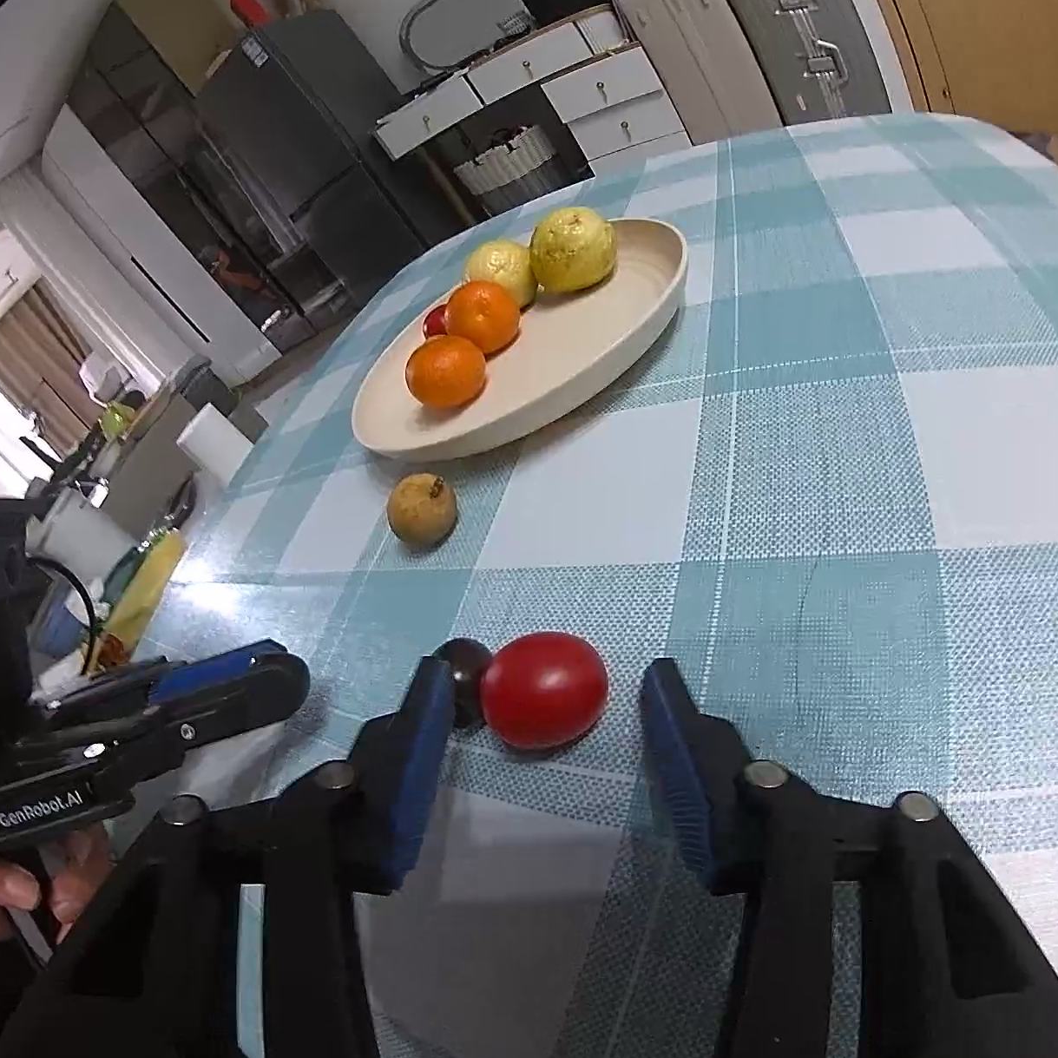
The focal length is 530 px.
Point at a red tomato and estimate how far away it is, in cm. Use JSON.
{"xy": [544, 701], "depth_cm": 11.6}
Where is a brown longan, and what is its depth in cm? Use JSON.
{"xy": [423, 510], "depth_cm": 19.1}
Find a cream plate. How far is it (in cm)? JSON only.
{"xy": [660, 309], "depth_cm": 18.3}
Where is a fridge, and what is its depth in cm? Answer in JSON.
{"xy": [295, 161], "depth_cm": 144.1}
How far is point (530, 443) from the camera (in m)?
0.21
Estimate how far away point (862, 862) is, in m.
0.06
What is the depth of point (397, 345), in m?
0.30
